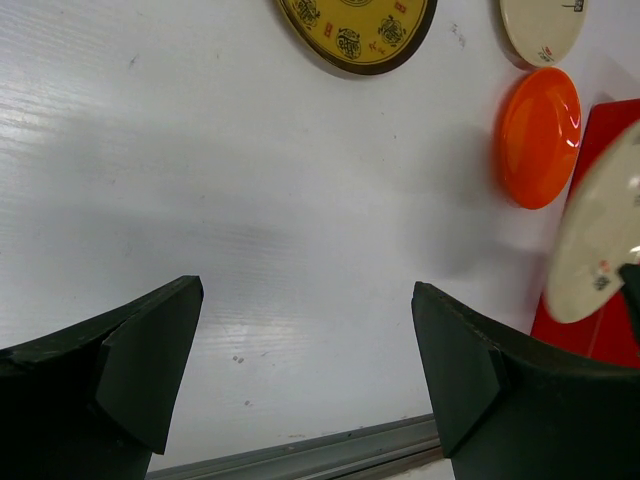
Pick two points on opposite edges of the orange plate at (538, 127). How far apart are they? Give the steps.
Real size ≈ 14.8 cm
Opposite edges: (538, 70), (538, 208)
Size in pixels = 208 - 70 = 138 px
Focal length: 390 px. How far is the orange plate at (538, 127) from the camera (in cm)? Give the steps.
Depth = focal length * real size / size in pixels = 390 * 14.8 / 138 = 41.8 cm
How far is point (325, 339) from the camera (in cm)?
33.8
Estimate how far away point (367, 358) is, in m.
0.372
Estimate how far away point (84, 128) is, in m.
0.215
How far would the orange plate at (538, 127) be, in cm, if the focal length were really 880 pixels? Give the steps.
Depth = focal length * real size / size in pixels = 880 * 14.8 / 138 = 94.4 cm
